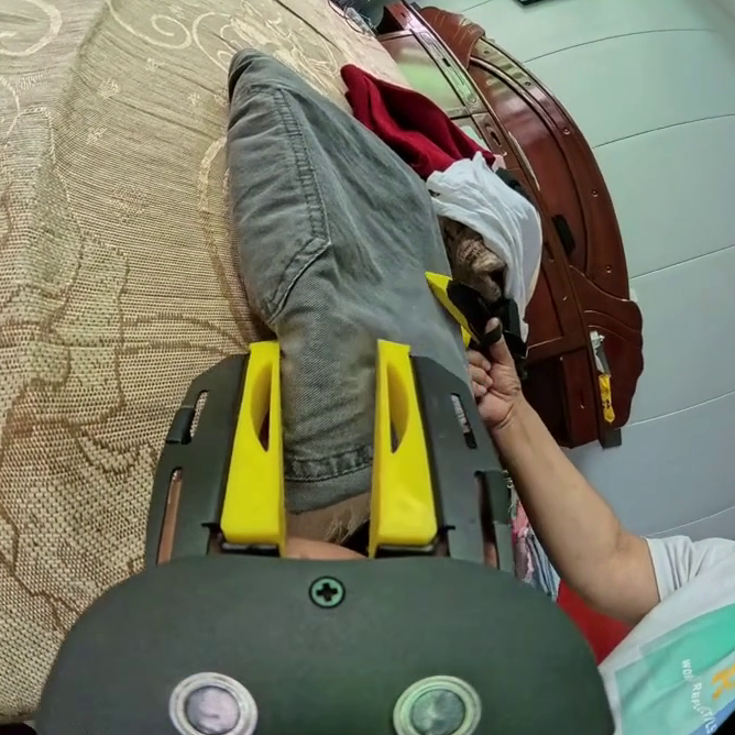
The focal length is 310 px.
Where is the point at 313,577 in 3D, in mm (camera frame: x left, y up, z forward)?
(9, -39, 50)

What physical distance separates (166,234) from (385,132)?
1.551ft

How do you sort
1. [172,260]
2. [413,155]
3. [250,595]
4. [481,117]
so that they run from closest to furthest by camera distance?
[250,595]
[172,260]
[413,155]
[481,117]

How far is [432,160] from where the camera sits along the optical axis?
1.482 feet

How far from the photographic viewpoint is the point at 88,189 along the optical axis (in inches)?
4.00

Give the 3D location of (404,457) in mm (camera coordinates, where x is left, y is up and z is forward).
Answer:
(-10, -24, 82)

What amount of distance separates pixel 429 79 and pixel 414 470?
171.0 cm

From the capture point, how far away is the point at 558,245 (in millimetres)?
1016

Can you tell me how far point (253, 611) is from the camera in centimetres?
4.3

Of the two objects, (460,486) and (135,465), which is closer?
(460,486)

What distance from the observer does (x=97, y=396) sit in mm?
98

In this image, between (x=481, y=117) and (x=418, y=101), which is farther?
(x=481, y=117)

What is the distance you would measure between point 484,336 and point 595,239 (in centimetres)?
117.3

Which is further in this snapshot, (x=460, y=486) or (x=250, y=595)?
(x=460, y=486)

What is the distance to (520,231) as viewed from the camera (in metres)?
0.487

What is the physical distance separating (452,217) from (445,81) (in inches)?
49.59

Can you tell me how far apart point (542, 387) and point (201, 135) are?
4.199 feet

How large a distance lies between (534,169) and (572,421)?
3.359 feet

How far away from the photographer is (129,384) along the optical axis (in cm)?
11.4

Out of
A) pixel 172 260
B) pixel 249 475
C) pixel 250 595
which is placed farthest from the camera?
pixel 172 260

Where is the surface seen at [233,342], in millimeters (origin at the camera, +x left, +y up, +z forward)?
(80, 15, 174)

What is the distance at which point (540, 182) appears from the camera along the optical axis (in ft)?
3.491

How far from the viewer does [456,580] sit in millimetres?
51
